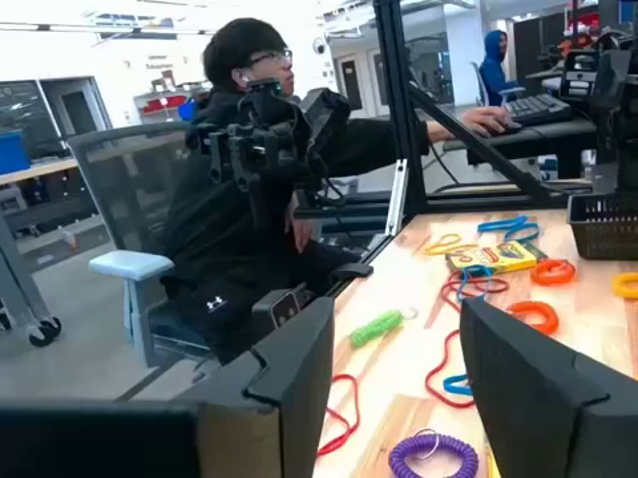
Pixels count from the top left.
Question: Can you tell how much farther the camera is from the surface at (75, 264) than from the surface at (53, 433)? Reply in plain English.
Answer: It's 339.8 centimetres farther away.

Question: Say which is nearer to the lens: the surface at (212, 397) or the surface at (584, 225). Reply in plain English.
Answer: The nearer one is the surface at (212, 397).

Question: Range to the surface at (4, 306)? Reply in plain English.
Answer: Roughly 231.9 centimetres.

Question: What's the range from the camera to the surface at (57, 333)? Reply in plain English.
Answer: The camera is 224.1 centimetres from the surface at (57, 333).

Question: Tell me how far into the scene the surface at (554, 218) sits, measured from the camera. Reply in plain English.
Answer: The surface at (554, 218) sits about 64.5 centimetres away.

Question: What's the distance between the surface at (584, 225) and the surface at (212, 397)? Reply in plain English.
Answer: The distance is about 53.0 centimetres.

